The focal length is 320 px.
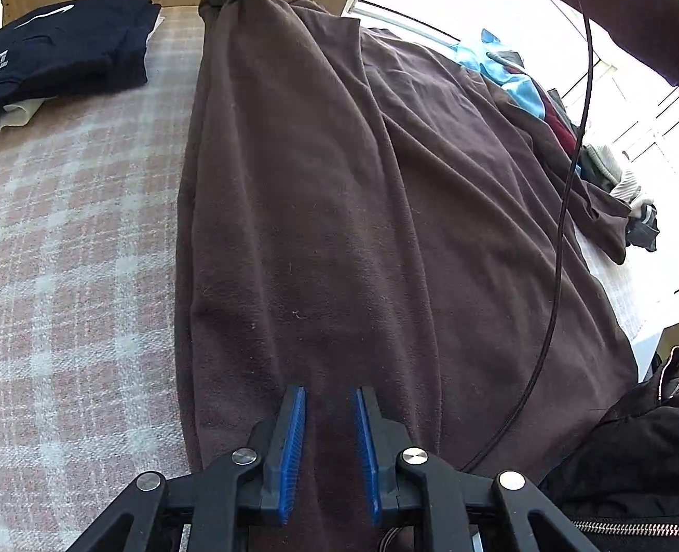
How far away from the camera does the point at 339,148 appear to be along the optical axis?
0.526 ft

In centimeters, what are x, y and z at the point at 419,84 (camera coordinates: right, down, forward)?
(8.9, -21.6, 30.4)

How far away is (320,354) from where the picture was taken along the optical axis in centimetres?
12.3

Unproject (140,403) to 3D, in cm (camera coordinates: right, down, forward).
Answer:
(-8.3, 5.0, 10.6)

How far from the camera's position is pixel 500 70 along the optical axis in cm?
42.2

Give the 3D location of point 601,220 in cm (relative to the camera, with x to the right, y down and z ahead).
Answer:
(35.9, -8.9, 32.5)

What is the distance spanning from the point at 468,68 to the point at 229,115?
17.67 inches

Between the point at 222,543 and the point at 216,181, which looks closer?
the point at 222,543

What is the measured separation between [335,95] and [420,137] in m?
0.095

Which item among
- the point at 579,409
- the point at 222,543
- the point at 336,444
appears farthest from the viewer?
the point at 579,409

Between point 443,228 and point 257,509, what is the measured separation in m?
0.184

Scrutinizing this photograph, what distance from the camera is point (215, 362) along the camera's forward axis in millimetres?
109

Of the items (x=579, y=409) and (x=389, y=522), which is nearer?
(x=389, y=522)

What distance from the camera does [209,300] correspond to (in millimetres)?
114

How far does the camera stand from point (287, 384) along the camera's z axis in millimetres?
114

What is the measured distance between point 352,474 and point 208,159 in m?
0.152

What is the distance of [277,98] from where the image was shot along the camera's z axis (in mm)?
158

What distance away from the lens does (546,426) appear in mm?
159

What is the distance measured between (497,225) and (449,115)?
0.161 meters

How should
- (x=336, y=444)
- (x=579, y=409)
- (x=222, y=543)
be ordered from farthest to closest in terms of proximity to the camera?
(x=579, y=409) → (x=336, y=444) → (x=222, y=543)

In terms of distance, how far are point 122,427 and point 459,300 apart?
0.182m

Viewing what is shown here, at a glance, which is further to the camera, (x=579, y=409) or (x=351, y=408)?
(x=579, y=409)

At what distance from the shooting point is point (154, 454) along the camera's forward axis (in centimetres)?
9.9
